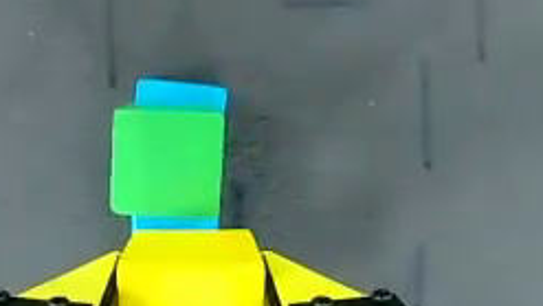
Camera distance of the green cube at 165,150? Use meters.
0.123 m
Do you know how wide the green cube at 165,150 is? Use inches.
1.1 in
